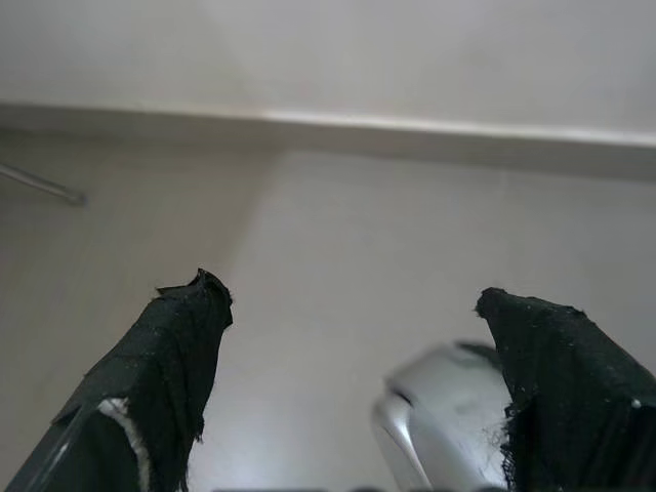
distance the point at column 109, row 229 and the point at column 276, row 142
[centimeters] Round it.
39 centimeters
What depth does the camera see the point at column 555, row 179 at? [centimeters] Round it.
84 centimeters
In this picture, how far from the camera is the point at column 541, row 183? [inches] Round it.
33 inches
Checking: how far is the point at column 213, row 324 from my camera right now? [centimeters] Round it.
9 centimeters
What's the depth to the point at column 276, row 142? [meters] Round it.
0.91 meters
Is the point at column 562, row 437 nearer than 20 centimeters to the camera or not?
Yes
